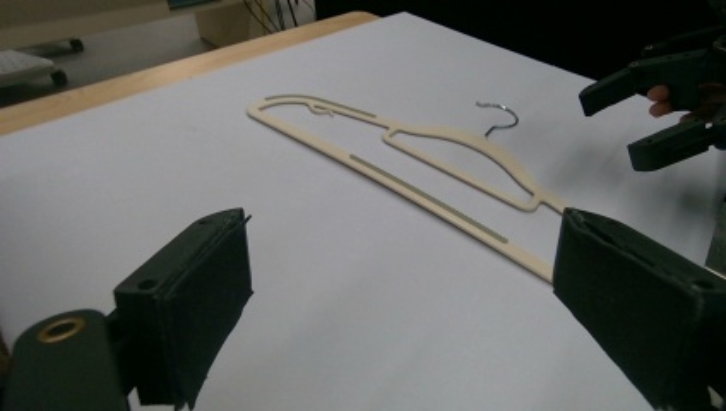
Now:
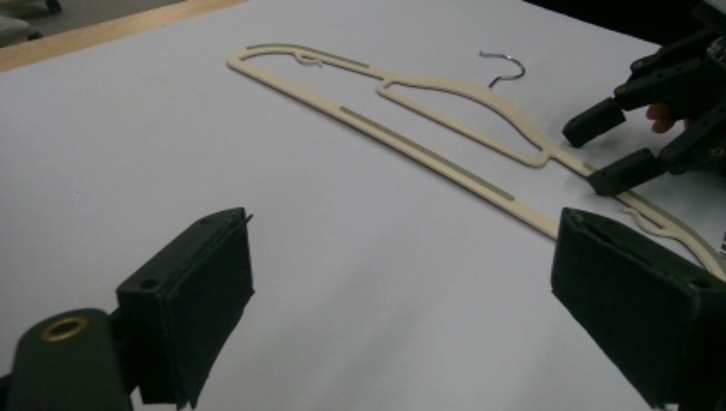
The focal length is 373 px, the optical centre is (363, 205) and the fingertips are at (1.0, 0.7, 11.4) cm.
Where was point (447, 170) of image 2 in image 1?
[445, 213]
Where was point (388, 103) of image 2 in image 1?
[393, 151]
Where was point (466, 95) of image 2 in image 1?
[464, 142]
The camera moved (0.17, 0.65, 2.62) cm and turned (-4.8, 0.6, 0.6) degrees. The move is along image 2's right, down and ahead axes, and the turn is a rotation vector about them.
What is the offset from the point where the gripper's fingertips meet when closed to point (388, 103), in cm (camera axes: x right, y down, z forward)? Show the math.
Match in image 1: (393, 151)
Lens distortion: small
With the camera's turn undone = (393, 151) rotated by (4.8, -0.6, -0.6) degrees = (389, 118)
Disparity in y = 118 - 103 = 15 px
Pixels from centre = 118 - 205 = -87 px
Depth = (focal length * move down - pixels from centre * move ahead) / disparity = (373 * 0.65 - (-87) * 2.62) / 15 = (242.45 - (-227.94)) / 15 = 470.39 / 15 = 31.4 cm
Right of the camera = (x - centre x) * depth / focal length = (388 - 363) * 31.4 / 373 = 2.1 cm
Down from the camera = (y - centre y) * depth / focal length = (103 - 205) * 31.4 / 373 = -8.6 cm
Offset = (right, down, depth) - fingertips = (2.1, -8.6, 31.4) - (1.0, 0.7, 11.4) = (1.1, -9.3, 20.0) cm
Would the fingertips close on that exact spot? no
